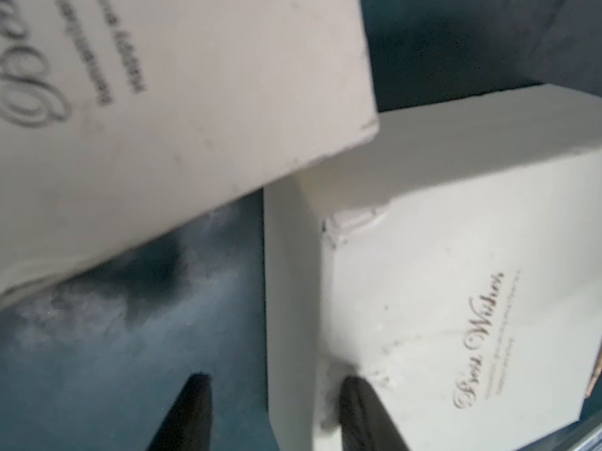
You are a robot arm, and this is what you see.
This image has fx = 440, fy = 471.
point column 535, row 369 depth estimate = 129 millimeters
camera depth of point column 304, row 318 = 94 millimeters
range to point column 430, row 218 = 85 millimeters
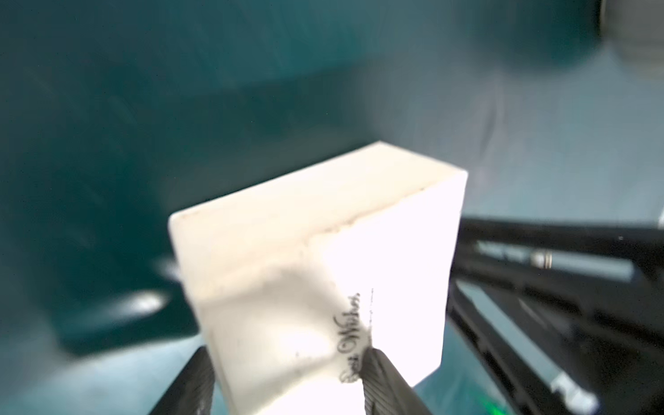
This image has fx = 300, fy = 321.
point column 321, row 199 depth estimate = 87 millimeters
camera depth of point column 258, row 179 = 93 millimeters
range to point column 260, row 349 = 77 millimeters
